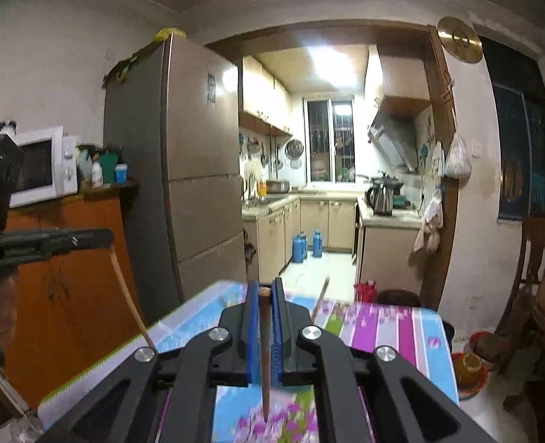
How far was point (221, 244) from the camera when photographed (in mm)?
1255

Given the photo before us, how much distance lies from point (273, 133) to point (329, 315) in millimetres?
3006

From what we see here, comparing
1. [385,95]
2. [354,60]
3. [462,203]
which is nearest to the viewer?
[462,203]

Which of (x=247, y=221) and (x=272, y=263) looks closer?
(x=247, y=221)

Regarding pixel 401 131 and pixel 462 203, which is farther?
pixel 401 131

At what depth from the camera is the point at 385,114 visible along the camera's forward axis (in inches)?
72.38

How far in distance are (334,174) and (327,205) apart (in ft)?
2.352

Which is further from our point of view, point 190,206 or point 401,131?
point 401,131

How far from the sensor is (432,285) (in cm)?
135.3

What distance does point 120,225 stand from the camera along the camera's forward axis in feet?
3.056

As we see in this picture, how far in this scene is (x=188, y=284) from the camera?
1028 mm

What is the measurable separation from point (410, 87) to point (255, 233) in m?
1.639

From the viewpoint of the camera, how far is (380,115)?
1.895 m

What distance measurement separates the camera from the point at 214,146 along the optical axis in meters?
1.147

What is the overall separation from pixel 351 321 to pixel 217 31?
1952 mm

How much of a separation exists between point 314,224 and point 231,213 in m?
2.050

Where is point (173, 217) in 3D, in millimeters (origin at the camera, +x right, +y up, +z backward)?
(-412, 19, -936)

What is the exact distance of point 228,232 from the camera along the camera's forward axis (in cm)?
132.0

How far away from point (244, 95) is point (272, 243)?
1.384 metres

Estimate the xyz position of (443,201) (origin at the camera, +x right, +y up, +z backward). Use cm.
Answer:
(106.1, 13.4, -120.8)

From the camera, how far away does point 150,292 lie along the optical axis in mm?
1089

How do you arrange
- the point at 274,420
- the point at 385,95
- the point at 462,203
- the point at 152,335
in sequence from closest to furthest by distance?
the point at 274,420, the point at 152,335, the point at 462,203, the point at 385,95

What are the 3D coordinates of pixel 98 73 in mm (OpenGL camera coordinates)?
(-1033, 909, -936)
